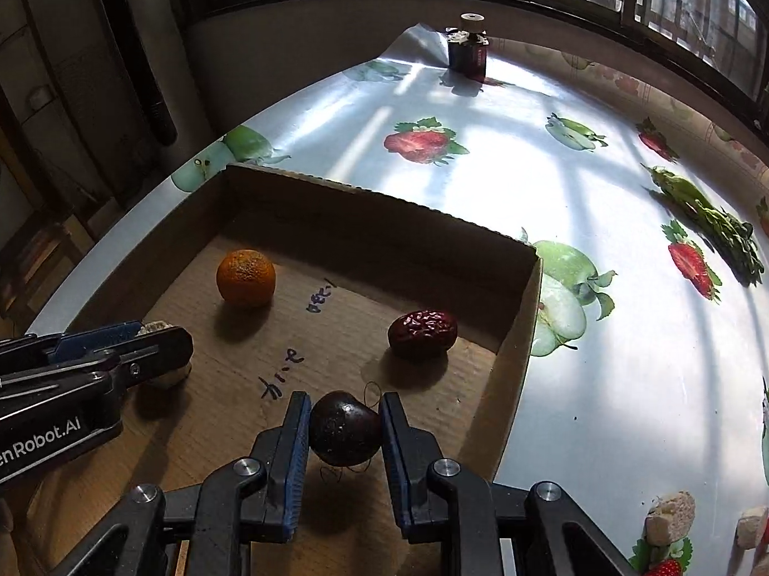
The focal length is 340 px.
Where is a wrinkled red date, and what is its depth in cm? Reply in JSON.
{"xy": [423, 333], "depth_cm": 14.3}
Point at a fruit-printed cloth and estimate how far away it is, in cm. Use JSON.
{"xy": [597, 374], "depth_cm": 13.8}
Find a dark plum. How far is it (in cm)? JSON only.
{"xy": [345, 428], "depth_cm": 10.3}
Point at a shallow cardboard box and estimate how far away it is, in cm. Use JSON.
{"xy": [519, 329], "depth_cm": 13.3}
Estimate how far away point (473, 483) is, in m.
0.070
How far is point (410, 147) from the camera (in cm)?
26.2
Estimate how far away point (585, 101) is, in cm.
32.1
